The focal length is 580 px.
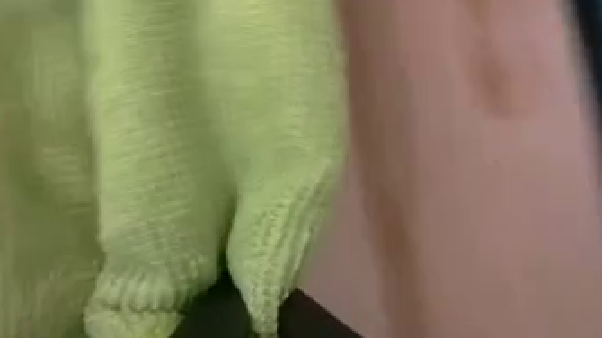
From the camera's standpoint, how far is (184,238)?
0.315 feet

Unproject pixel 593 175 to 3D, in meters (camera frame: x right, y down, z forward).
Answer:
(0.079, 0.002, 0.174)

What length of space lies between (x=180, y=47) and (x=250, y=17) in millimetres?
14

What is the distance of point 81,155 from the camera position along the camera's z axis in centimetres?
10.6

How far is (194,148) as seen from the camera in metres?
0.104

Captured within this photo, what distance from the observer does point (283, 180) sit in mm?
104

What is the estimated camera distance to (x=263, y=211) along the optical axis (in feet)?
0.331

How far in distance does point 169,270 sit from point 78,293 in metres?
0.020

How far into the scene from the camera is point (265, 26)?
0.111m

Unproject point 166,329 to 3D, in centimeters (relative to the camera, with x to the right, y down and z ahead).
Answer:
(-2.2, 2.6, 9.2)

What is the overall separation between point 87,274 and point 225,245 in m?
0.026

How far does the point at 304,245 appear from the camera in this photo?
0.097 m

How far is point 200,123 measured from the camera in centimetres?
10.6

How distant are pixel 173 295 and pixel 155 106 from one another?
34 mm

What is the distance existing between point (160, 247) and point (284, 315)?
0.024m

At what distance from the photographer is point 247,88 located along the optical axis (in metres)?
0.108

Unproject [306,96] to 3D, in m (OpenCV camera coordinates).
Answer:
(0.001, -0.013, 0.107)
